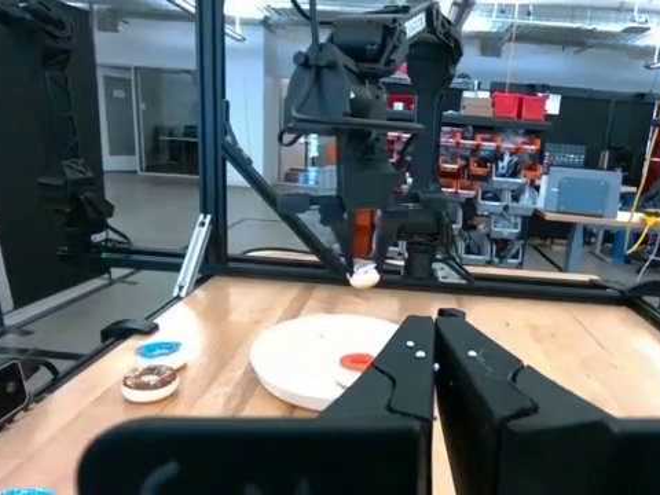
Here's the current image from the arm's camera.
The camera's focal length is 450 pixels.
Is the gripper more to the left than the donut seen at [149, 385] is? no
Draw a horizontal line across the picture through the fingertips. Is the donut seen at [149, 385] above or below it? below
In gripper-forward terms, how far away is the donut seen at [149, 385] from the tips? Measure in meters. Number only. 0.247
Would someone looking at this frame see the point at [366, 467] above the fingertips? no
